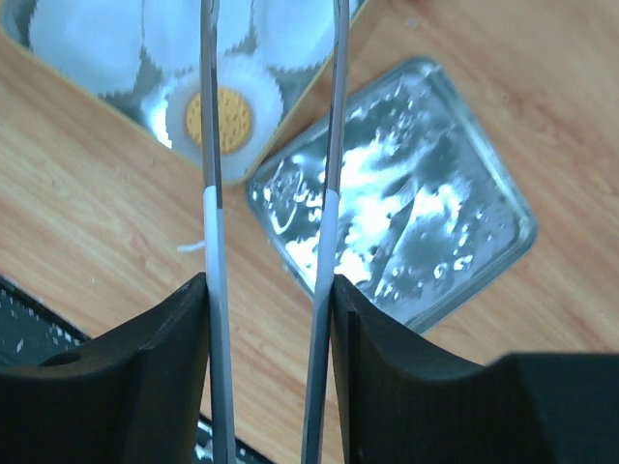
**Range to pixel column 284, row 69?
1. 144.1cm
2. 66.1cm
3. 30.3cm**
3. 30.3cm

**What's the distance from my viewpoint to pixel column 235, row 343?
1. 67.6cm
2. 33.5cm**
2. 33.5cm

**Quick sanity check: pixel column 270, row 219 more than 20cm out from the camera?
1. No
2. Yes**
2. Yes

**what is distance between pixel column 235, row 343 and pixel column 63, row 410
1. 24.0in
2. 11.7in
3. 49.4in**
2. 11.7in

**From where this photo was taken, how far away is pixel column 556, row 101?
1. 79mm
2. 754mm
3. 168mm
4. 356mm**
4. 356mm

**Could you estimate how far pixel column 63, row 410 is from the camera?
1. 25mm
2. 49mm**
2. 49mm

